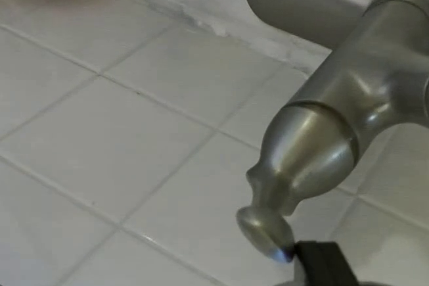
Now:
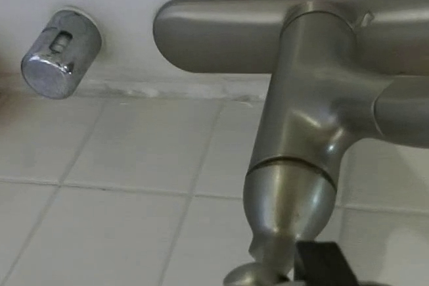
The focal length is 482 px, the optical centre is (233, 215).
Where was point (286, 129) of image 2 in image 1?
[335, 83]
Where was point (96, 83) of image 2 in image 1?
[173, 2]
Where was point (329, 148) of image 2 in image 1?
[369, 118]
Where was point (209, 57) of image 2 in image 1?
[287, 13]
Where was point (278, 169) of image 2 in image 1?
[311, 115]
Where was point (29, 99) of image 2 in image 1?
out of view
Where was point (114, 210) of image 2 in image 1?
[140, 115]
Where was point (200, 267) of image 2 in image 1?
[198, 194]
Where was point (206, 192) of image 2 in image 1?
[232, 134]
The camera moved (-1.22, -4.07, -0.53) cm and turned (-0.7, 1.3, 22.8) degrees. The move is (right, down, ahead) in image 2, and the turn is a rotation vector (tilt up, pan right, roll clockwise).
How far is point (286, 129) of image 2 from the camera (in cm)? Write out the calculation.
In image 1: (335, 83)
Lens distortion: small
Corrected for the turn = (335, 83) rotated by (0.7, -1.3, -22.8) degrees = (264, 50)
Shift in y = 50 - 129 = -79 px
Pixels from centre = 50 - 215 = -165 px
Depth = (focal length * move down - pixels from centre * move ahead) / shift = (482 * (-4.07) - (-165) * (-0.53)) / (-79) = (-1961.74 - 87.45) / (-79) = -2049.19 / (-79) = 25.9 cm
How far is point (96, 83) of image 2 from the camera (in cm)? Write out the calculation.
In image 1: (173, 2)
Lens distortion: small
Corrected for the turn = (173, 2) rotated by (0.7, -1.3, -22.8) degrees = (82, 37)
Shift in y = 37 - 83 = -46 px
Pixels from centre = 37 - 215 = -178 px
Depth = (focal length * move down - pixels from centre * move ahead) / shift = (482 * (-4.07) - (-178) * (-0.53)) / (-46) = (-1961.74 - 94.34) / (-46) = -2056.08 / (-46) = 44.7 cm
